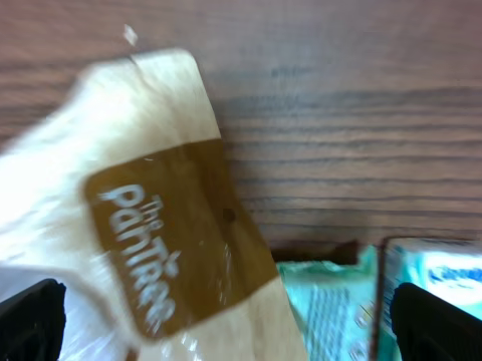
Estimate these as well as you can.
Q1. If I wanted my jaws lined up with the teal wipes pack seen at [329, 287], how far would I slide sideways? (in cm)
A1. right: 4.2 cm

Q2. Need depth of the teal wipes pack seen at [329, 287] from the camera. (in cm)
A2. 14.5 cm

